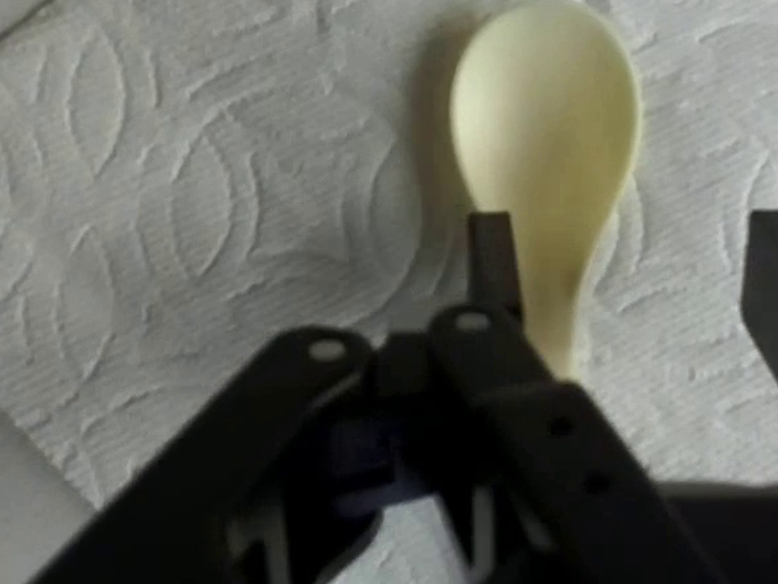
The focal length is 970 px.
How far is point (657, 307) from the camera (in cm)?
18.8
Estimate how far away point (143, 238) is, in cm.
17.7
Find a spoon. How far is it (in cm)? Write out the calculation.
Position in the image: (548, 99)
Opposite edges: (454, 162), (618, 203)
Apparent span = √((618 − 454)² + (203 − 162)²) = 169 px
Actual span ≈ 3.2 cm
Distance = focal length × actual span ÷ apparent span = 970 × 3.2 ÷ 169 = 18.4 cm
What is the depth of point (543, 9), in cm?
18.6
